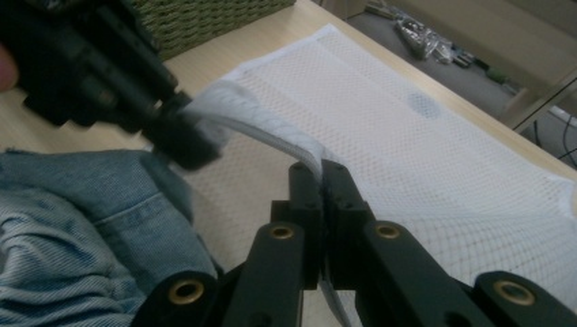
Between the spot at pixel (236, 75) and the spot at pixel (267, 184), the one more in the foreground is the spot at pixel (267, 184).
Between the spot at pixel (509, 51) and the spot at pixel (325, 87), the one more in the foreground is the spot at pixel (325, 87).
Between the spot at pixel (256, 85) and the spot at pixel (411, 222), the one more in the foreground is the spot at pixel (411, 222).
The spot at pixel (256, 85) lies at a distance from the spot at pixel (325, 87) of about 8.4 cm.
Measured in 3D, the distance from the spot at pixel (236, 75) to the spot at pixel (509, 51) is 140.0 cm.
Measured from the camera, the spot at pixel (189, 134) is 15.6 cm away.
